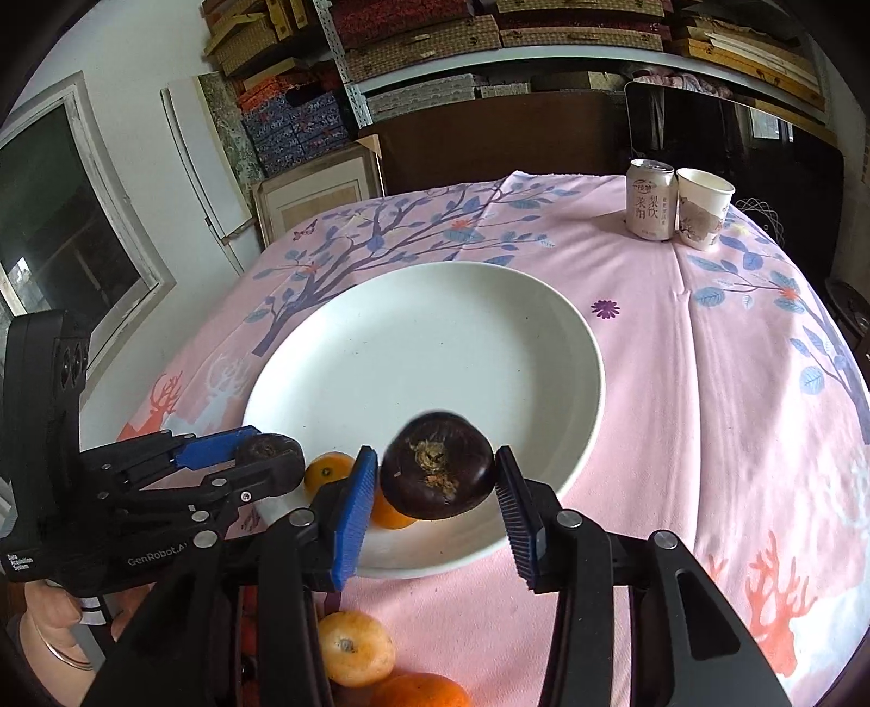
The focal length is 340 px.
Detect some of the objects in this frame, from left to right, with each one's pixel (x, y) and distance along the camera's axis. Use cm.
- blue patterned box: [328, 141], 111.1 cm
- small orange fruit: [330, 466], 17.3 cm
- wooden picture frame: [351, 174], 107.2 cm
- small orange fruit: [383, 514], 16.0 cm
- white round plate: [497, 348], 25.2 cm
- beverage can: [652, 186], 26.9 cm

